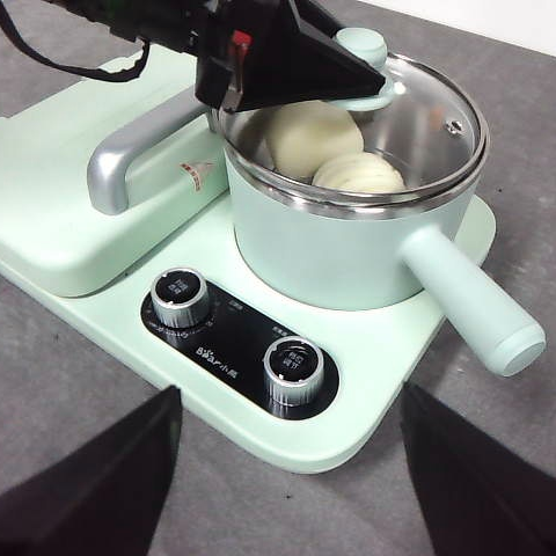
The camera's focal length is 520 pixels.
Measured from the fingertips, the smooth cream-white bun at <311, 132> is 0.248 m away.
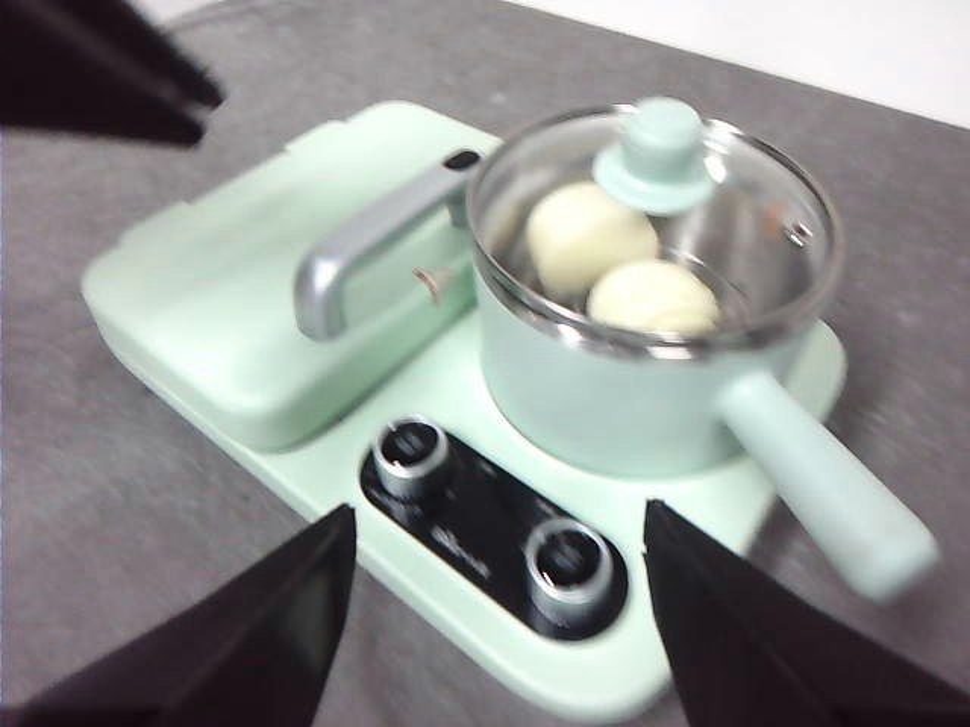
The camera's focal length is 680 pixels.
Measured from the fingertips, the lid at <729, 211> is 0.259 m away.
